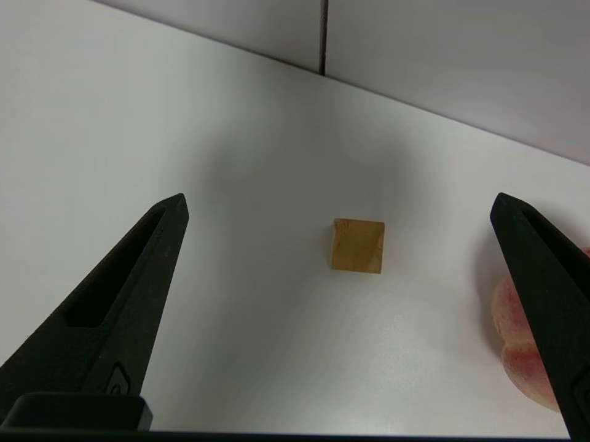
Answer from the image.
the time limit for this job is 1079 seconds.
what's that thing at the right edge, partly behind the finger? it's a rounded pinkish-red object that looks a bit like a peach, but it's partly hidden.
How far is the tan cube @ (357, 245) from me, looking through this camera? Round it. 20 centimeters
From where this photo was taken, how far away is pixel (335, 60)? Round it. 22 centimeters
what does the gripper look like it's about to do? pick up a small block
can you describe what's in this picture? a wrist camera view of two dark gripper fingers over a white surface, with a small brown wooden cube between them and a round pinkish-red object partly hidden at the right edge.
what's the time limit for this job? the time limit is 1079 seconds.
